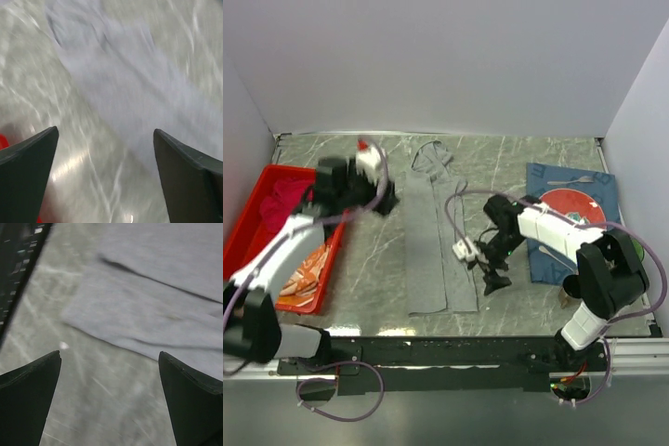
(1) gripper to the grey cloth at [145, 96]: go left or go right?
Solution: Right
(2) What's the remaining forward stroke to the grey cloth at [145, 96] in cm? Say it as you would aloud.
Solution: Seventeen centimetres
